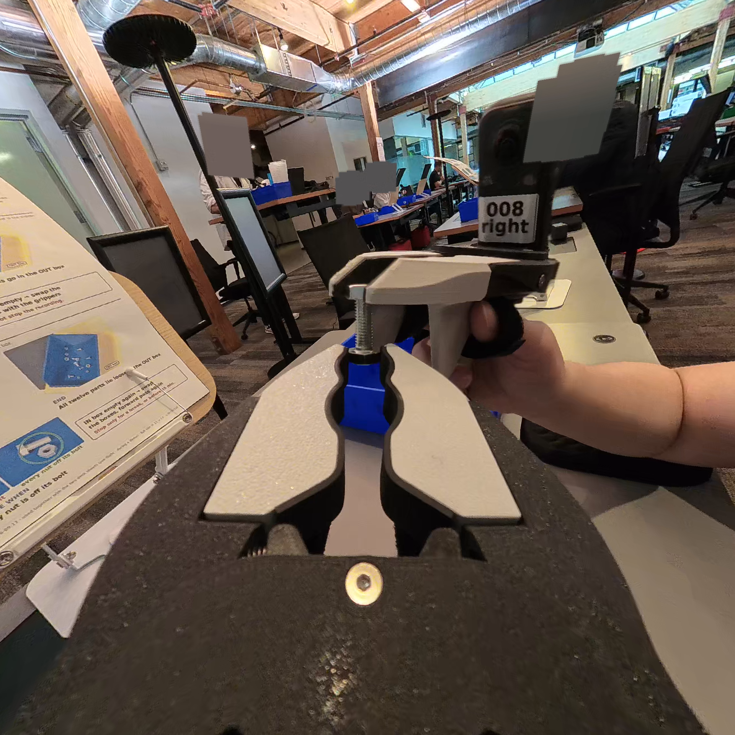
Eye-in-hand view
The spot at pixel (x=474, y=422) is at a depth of 9 centimetres.
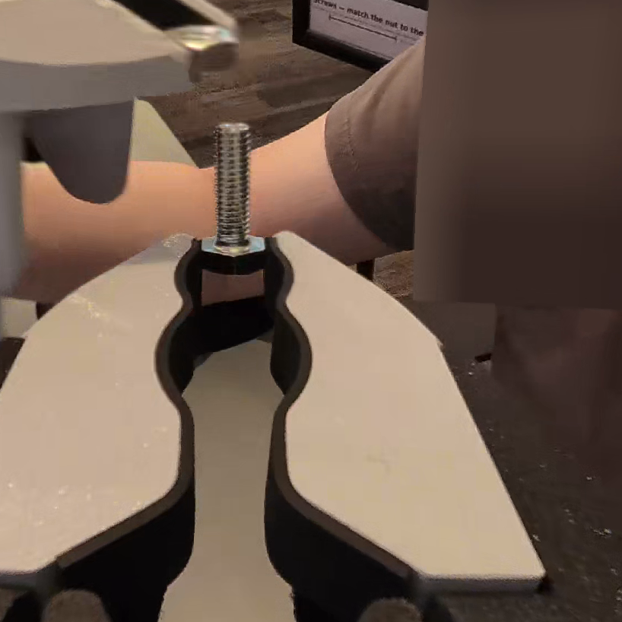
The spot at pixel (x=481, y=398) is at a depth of 9 centimetres.
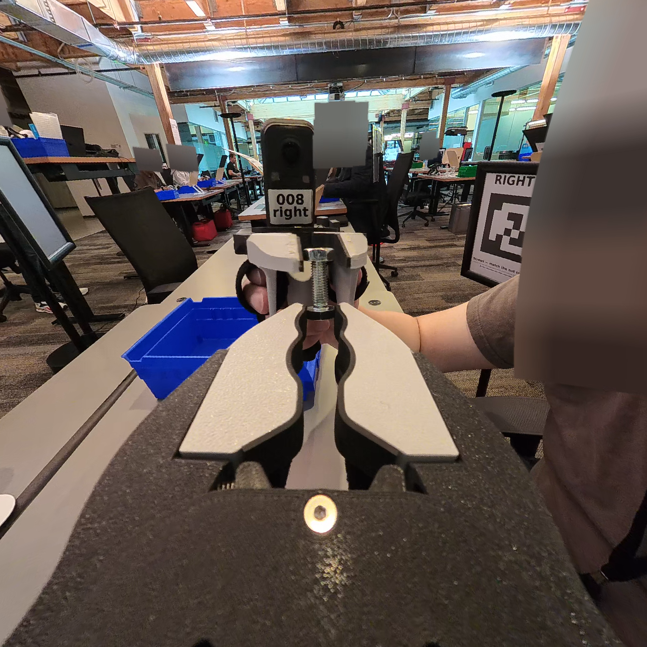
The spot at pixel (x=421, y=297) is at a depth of 233 centimetres.
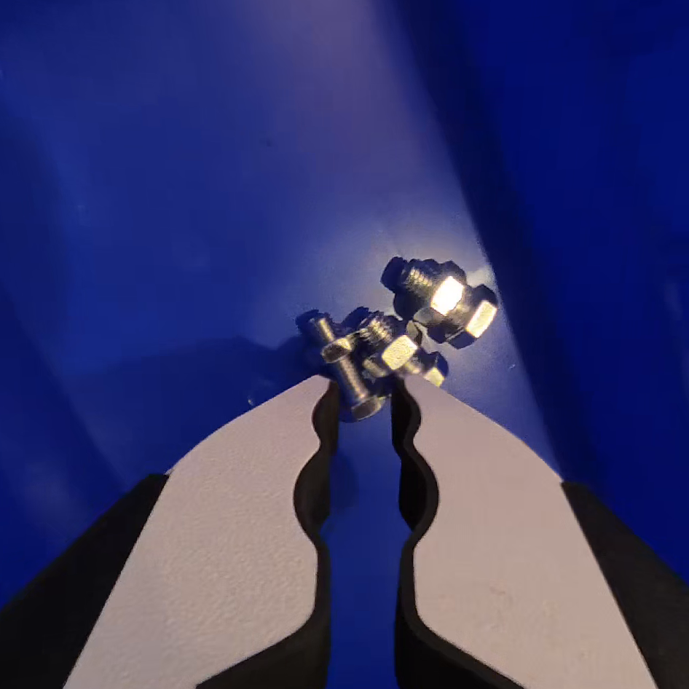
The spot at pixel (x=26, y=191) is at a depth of 16 centimetres.
